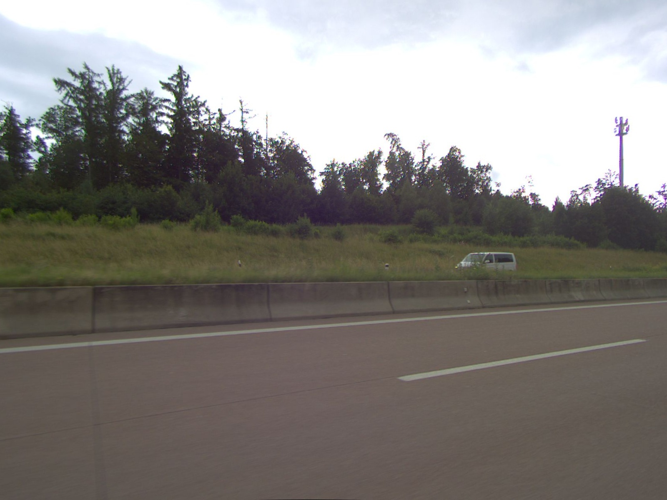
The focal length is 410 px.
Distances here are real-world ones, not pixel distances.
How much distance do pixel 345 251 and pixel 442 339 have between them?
112 feet

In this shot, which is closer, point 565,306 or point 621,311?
point 621,311

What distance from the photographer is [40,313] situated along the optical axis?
691 cm

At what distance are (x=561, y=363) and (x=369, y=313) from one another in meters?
4.98

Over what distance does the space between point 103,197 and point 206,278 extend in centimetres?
5303

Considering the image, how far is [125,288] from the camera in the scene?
7.68 m

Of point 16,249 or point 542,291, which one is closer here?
point 542,291

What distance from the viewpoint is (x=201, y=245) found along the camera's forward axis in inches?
1345

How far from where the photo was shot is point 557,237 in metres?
70.5

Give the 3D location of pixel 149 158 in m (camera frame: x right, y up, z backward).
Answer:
(-35.55, 16.93, -77.77)

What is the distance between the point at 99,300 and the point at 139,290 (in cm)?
70

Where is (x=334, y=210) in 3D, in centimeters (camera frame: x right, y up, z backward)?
(0, 631, -6774)

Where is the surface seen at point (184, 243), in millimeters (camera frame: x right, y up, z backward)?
(-12404, 540, -33458)

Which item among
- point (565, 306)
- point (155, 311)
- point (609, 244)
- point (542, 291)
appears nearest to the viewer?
point (155, 311)

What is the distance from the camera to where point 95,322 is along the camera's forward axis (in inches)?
286

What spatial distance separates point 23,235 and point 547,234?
7249 cm

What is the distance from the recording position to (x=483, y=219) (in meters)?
76.6

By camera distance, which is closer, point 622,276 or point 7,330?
point 7,330

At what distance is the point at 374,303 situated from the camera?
1075cm

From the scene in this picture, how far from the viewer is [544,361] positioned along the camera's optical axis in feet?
19.8

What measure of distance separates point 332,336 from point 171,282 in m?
3.48

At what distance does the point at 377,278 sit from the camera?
11.2 meters

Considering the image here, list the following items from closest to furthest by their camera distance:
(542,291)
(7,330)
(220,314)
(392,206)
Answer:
(7,330)
(220,314)
(542,291)
(392,206)
